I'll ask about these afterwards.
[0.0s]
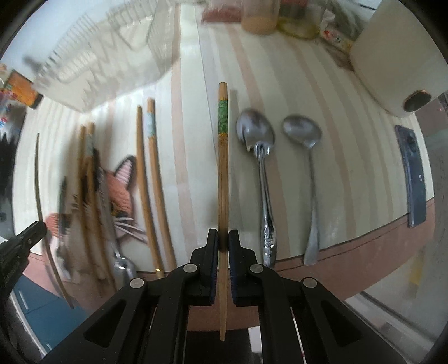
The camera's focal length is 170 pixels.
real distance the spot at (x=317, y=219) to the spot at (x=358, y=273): 102 millimetres
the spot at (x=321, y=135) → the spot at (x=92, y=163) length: 268 millimetres
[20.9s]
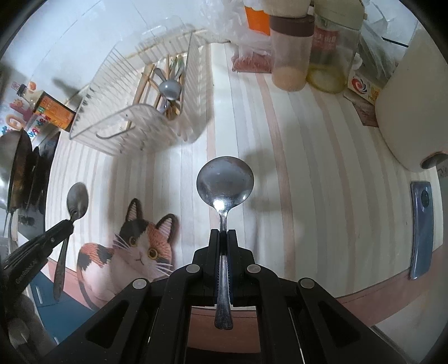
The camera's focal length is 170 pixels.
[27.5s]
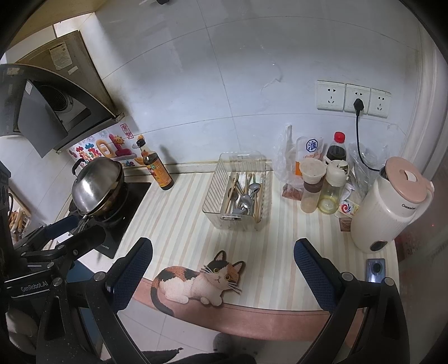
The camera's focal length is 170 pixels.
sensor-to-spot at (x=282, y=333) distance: 299 millimetres
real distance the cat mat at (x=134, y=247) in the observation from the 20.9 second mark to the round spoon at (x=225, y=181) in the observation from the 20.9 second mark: 248 millimetres
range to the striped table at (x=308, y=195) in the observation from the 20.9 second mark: 234 millimetres
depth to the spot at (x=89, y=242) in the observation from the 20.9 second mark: 307 millimetres
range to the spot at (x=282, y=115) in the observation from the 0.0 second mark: 164 millimetres
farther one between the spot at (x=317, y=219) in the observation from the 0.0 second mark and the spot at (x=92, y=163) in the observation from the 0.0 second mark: the spot at (x=92, y=163) in the observation from the 0.0 second mark
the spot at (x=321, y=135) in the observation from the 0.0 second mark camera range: 152 millimetres
